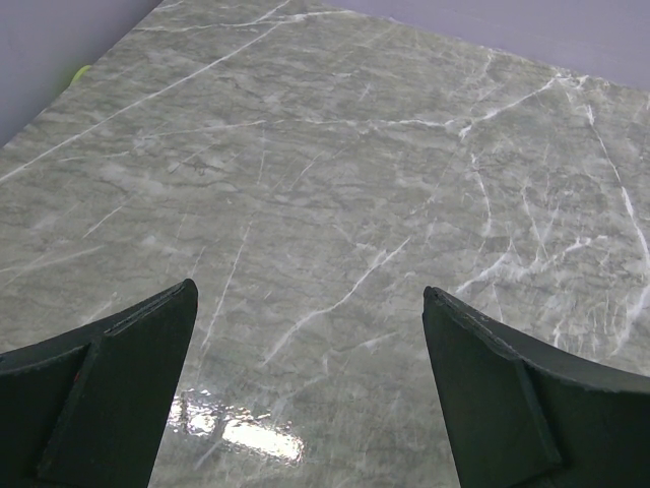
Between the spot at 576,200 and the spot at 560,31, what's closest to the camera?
Pretty sure it's the spot at 576,200.
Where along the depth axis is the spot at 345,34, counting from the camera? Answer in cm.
I'd estimate 40.8 centimetres.
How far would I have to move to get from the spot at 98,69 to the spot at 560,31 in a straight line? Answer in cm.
Around 44.3 centimetres, point to point.
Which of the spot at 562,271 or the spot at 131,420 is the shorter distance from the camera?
The spot at 131,420 is in front.
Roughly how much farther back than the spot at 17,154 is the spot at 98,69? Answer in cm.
I'd say 5.8 centimetres.
